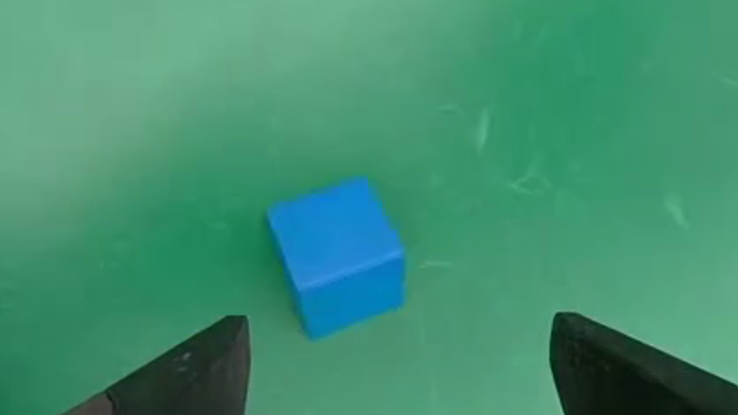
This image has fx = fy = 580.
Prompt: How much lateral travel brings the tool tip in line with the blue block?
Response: 1.2 centimeters left

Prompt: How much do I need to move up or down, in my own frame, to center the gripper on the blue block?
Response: 0.4 centimeters up

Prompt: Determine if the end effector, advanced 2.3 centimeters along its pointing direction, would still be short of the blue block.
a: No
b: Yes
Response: b

